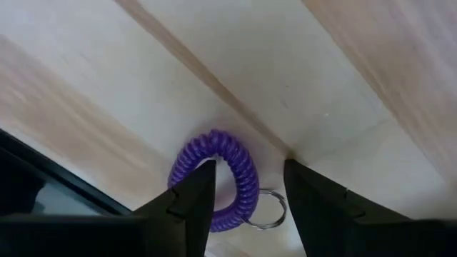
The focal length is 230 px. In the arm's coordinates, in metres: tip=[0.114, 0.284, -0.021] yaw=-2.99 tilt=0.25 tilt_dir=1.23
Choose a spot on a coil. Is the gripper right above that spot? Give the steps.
Coil: pixel (246, 186)
Where the gripper would land: (250, 169)
Error right in the image ~ -0.001 m
Error up in the image ~ 0.002 m
Image right, in the arm's axes = (cos(yaw), sin(yaw)) = (cos(-2.99), sin(-2.99)) = (-0.989, -0.151)
Image up, in the arm's axes = (-sin(yaw), cos(yaw)) = (0.151, -0.989)
Move = error right * image right + error up * image up = -0.001 * (-0.989, -0.151) + 0.002 * (0.151, -0.989) = (0.001, -0.002) m
New position = tip + move = (0.114, 0.284) + (0.001, -0.002) = (0.115, 0.282) m
Length of the move = sqrt(0.001**2 + (-0.002)**2) = 0.002 m
Lined up (within 0.02 m)? 0.002 < 0.02, so yes
